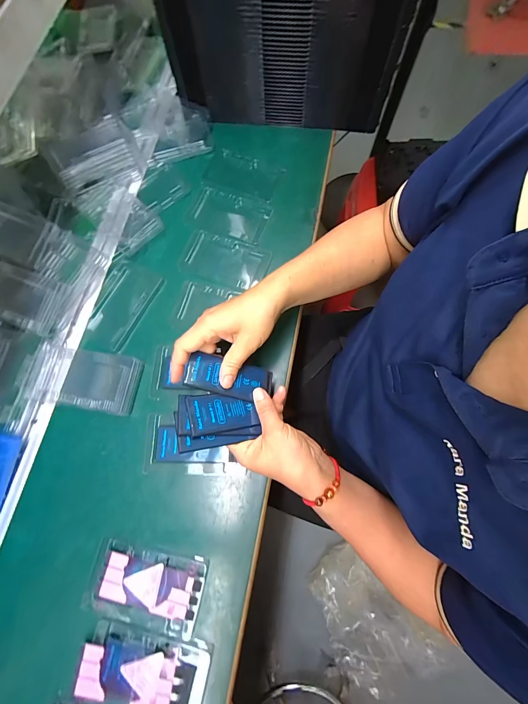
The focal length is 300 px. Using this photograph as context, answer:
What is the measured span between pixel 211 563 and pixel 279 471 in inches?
5.87

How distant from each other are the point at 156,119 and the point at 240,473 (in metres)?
0.612

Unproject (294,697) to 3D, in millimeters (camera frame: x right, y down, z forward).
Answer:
(82, 940, 810)

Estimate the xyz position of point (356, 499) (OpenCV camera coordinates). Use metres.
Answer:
(0.100, 0.159, 0.321)

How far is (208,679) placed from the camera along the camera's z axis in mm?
302

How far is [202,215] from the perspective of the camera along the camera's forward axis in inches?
18.29

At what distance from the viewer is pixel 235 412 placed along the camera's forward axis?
12.89 inches

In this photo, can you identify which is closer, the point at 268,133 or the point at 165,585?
the point at 165,585

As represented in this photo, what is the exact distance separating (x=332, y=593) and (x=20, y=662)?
0.789 meters

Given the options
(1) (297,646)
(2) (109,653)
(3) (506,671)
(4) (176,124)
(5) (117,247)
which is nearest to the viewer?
(3) (506,671)

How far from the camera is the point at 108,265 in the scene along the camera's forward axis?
443 millimetres

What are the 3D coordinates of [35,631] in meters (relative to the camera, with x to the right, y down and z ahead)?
(-0.251, 0.307, 0.327)

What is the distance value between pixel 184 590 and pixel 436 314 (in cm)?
38.2

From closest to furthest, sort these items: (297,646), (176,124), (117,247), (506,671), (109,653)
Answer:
(506,671), (109,653), (117,247), (176,124), (297,646)

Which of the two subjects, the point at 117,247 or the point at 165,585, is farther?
the point at 117,247

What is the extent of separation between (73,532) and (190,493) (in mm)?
147

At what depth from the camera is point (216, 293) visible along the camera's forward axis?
1.408 feet

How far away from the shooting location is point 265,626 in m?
0.965

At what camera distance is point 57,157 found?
45.8cm

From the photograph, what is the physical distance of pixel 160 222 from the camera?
45.9 cm

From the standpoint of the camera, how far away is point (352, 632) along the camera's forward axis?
86.5 cm

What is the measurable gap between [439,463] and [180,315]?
13.75 inches

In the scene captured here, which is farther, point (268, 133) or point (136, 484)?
point (268, 133)
